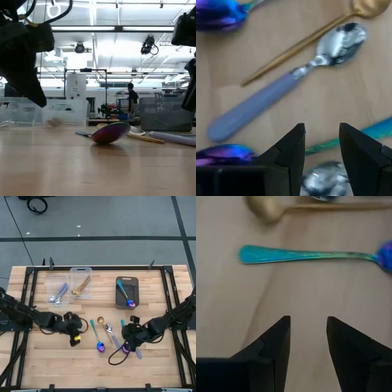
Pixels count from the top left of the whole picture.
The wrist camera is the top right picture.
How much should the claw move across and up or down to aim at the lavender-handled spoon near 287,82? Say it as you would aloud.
twenty-nine millimetres left, then fourteen millimetres up
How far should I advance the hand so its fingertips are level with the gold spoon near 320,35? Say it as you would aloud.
ninety-seven millimetres
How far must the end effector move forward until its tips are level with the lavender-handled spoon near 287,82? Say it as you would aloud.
fifty-nine millimetres
